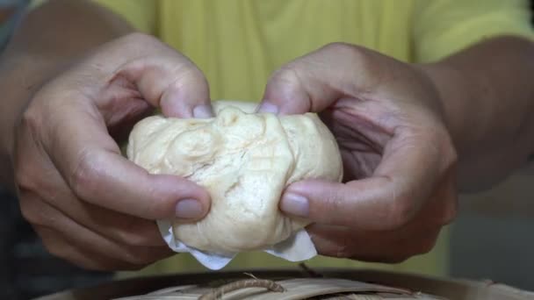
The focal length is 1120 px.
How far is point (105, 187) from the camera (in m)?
0.499
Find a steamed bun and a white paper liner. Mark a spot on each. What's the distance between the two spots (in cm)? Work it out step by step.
Steamed bun: pixel (238, 170), depth ~ 50.7 cm
White paper liner: pixel (217, 262), depth ~ 52.9 cm
Gap across the image ~ 4.5 cm
Depth gap = 52.9 - 50.7 = 2.2 cm
Total distance = sqrt(gap across the image**2 + depth gap**2) = sqrt(4.5**2 + 2.2**2) = 5.0 cm
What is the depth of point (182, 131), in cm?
52.0
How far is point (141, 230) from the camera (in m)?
0.548
